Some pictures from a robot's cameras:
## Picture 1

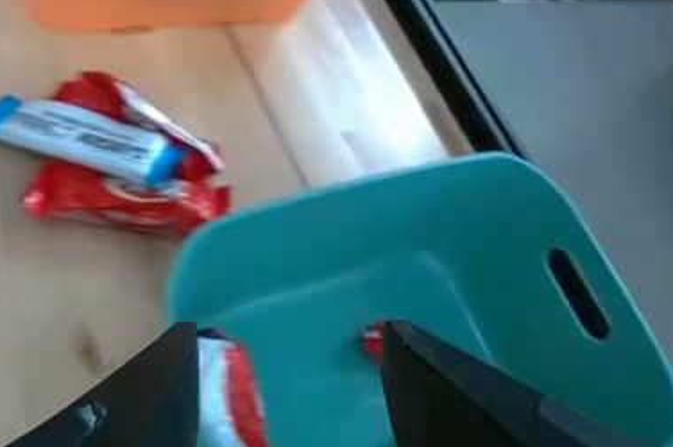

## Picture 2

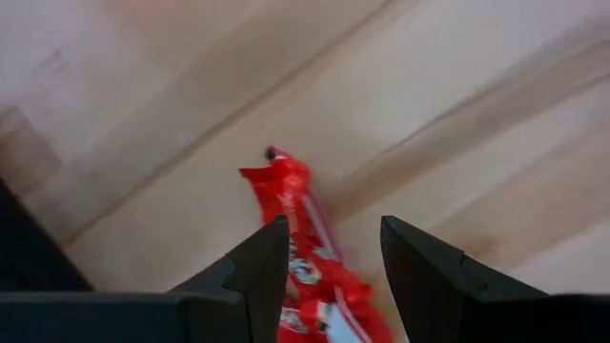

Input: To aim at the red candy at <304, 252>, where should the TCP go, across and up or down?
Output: Left 12mm and down 24mm
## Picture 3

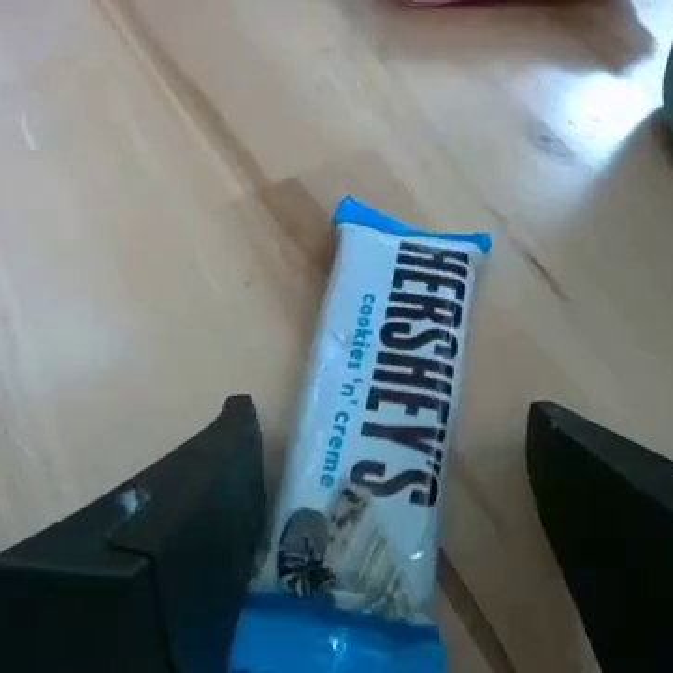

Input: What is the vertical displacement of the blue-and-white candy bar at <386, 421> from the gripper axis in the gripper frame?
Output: Up 6mm
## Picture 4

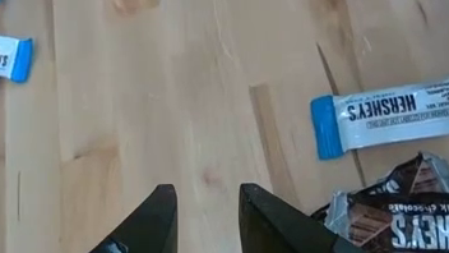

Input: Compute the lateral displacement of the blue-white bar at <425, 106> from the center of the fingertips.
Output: Right 106mm
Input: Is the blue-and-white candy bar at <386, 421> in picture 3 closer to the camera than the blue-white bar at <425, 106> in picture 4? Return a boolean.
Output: True
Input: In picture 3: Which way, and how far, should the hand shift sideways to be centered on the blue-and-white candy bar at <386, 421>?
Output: Left 5mm
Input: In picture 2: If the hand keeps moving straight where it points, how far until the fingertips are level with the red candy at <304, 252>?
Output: 20mm
